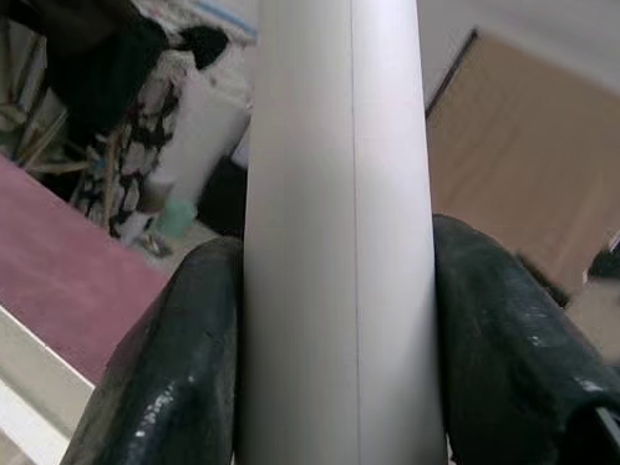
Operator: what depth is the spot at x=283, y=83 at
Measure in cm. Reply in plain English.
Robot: I'd estimate 8.4 centimetres.
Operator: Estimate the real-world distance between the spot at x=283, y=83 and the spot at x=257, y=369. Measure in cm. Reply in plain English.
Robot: Around 4.7 centimetres.
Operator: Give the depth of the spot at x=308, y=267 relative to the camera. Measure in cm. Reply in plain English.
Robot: About 7.5 centimetres from the camera.
